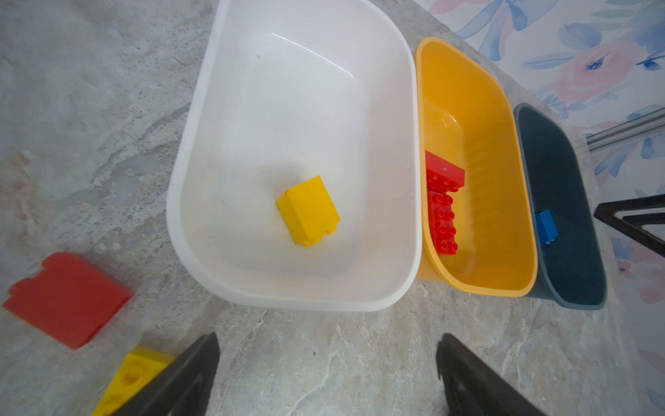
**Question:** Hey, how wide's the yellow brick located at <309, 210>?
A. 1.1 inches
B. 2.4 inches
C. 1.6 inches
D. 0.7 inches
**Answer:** C

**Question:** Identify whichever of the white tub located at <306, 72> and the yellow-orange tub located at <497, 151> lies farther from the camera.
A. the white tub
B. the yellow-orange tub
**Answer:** B

